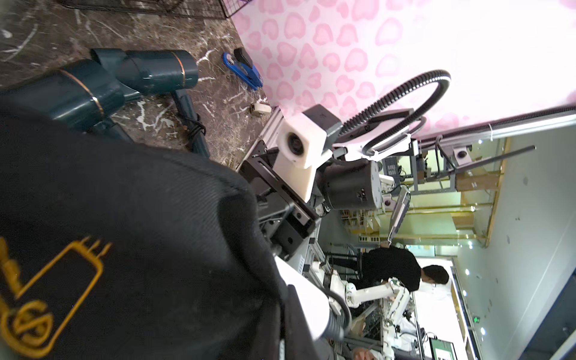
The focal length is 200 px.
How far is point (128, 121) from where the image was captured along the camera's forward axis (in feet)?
1.117

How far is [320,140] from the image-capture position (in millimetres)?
149

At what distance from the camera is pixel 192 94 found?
0.457 metres

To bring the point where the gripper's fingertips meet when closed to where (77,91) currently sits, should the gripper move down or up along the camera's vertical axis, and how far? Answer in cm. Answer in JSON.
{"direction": "up", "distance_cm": 14.9}

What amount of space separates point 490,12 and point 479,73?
14.2 cm

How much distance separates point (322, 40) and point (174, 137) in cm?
54.6

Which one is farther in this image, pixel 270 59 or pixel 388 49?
pixel 270 59

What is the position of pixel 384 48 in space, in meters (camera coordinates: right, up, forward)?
(0.319, 0.379, 0.624)

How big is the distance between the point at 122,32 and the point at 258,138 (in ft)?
1.262

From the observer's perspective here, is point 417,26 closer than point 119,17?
No

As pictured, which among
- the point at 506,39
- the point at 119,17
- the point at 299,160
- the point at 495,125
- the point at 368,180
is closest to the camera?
the point at 299,160

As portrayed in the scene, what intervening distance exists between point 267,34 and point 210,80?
1.008 feet

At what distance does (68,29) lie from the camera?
28.8 centimetres

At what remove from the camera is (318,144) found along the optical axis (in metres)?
0.150

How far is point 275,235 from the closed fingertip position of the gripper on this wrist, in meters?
0.123

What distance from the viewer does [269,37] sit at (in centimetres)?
67.8

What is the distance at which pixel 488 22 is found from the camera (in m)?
0.526

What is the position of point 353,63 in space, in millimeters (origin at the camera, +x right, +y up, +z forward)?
(239, 359, 669)

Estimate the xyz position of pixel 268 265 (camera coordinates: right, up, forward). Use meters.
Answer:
(-0.005, -0.034, 0.085)

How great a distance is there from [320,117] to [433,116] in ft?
2.434

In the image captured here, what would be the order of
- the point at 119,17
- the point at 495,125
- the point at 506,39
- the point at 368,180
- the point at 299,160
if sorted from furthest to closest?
1. the point at 495,125
2. the point at 506,39
3. the point at 119,17
4. the point at 368,180
5. the point at 299,160

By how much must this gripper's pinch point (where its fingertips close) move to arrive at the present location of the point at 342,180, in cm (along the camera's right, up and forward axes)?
(7.4, 4.9, 15.2)

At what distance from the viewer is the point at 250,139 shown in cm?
62.2

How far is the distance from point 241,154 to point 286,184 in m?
0.386

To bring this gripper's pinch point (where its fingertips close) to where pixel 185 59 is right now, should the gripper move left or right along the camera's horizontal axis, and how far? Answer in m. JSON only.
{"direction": "left", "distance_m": 0.178}

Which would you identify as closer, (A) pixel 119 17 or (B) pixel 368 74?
(A) pixel 119 17

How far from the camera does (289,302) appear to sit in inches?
3.11
